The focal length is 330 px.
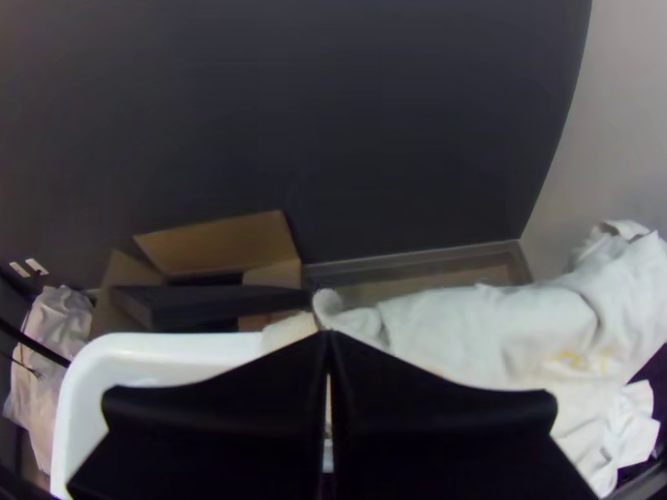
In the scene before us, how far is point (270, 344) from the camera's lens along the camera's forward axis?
6.50 inches

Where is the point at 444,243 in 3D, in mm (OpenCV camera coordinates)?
(383, -24, 1106)

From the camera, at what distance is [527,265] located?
113.3cm

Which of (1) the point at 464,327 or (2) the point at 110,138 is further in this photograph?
(2) the point at 110,138

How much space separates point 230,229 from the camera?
94.9cm

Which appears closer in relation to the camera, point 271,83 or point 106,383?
point 106,383

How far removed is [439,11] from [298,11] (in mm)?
269

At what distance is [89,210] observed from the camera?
2.602 feet

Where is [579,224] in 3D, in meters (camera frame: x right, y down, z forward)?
(0.709, -0.074, 0.770)

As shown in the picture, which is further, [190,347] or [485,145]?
[485,145]

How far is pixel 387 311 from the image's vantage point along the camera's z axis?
0.17 m

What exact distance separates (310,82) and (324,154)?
19.3 centimetres

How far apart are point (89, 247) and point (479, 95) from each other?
1.24 meters

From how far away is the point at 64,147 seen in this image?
614 mm

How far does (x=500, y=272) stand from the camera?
121.3cm

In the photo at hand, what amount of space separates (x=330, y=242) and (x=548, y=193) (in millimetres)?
737

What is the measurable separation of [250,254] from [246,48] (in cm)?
65.5

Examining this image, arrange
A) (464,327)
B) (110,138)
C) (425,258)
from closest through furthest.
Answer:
1. (464,327)
2. (110,138)
3. (425,258)

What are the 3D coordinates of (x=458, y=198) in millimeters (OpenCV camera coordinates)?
(372, -153, 938)

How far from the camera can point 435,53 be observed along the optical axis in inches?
22.78

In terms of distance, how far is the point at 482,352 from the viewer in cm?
15.0

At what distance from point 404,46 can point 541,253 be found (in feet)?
2.79

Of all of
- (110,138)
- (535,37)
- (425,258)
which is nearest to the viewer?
(535,37)
